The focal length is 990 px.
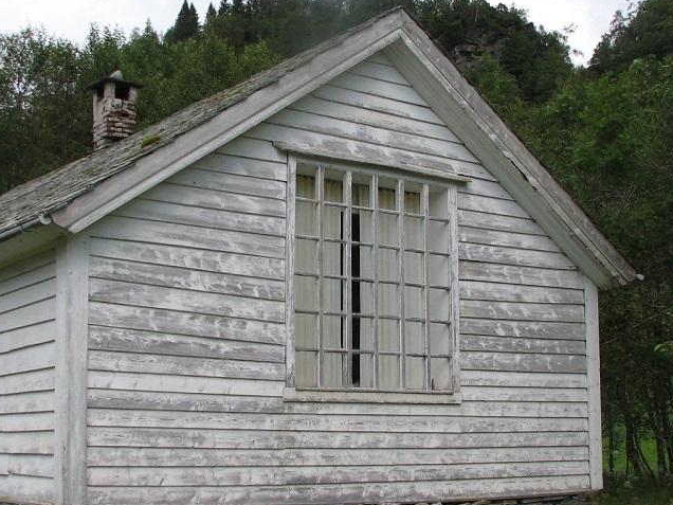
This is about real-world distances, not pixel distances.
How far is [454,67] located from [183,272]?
373 cm

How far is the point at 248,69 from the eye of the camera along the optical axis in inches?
1441

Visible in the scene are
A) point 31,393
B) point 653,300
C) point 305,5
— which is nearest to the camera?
point 31,393

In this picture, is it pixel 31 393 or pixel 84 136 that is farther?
pixel 84 136

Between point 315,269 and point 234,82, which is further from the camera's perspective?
point 234,82

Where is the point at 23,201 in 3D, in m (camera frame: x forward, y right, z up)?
(11.70, -3.77, 0.61)

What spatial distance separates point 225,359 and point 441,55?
3.96 meters

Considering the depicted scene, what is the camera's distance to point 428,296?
10163 millimetres

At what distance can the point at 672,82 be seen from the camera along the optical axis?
41.5 feet

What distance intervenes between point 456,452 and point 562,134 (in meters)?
10.0

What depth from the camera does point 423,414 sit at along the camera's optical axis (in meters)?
9.82

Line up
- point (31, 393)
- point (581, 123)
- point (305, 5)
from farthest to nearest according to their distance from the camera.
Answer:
point (305, 5)
point (581, 123)
point (31, 393)

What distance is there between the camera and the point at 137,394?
8.16 meters

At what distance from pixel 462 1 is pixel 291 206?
53709 millimetres

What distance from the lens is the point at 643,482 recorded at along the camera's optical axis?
1597 centimetres

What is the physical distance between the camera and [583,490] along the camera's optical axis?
11.0 metres

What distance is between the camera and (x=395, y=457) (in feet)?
31.4

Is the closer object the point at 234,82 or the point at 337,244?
the point at 337,244

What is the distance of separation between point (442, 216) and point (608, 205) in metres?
5.99

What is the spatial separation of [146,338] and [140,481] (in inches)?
46.8

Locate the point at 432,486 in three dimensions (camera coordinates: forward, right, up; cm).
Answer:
(979, 95, -232)

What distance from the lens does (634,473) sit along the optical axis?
17.5 m

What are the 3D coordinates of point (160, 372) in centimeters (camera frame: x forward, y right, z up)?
(832, -150, -102)
